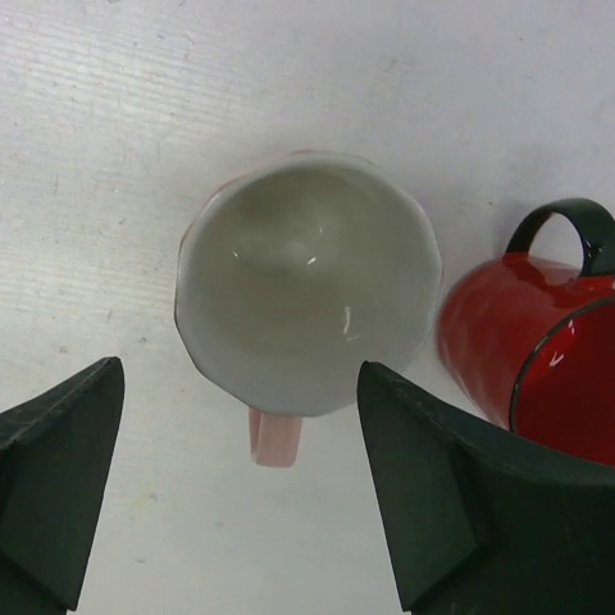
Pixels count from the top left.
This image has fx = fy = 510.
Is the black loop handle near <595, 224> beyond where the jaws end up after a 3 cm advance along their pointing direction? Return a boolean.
True
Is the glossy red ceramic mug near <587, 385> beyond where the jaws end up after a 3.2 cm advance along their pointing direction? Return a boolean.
True
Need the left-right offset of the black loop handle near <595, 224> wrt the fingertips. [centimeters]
13.6 cm right.
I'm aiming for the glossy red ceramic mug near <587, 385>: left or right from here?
Right.
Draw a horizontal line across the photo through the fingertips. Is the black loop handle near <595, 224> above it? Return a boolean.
True.
